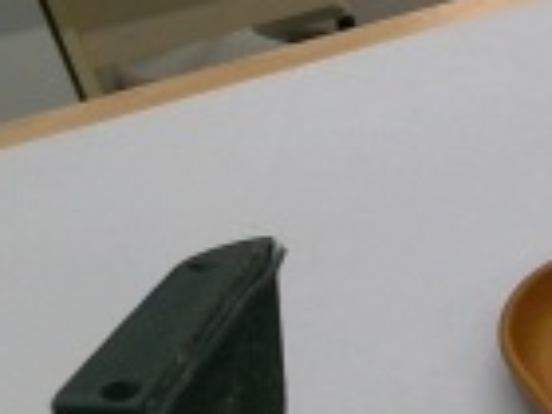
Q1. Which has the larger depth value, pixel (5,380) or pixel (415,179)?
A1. pixel (415,179)

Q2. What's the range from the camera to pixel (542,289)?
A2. 21.9 centimeters

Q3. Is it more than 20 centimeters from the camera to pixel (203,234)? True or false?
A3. true

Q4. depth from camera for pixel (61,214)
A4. 35.0 centimeters

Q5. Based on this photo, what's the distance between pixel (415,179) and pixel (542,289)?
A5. 9.8 centimeters

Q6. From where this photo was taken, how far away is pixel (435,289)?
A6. 25.0 centimeters

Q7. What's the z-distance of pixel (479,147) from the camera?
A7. 32.0 centimeters

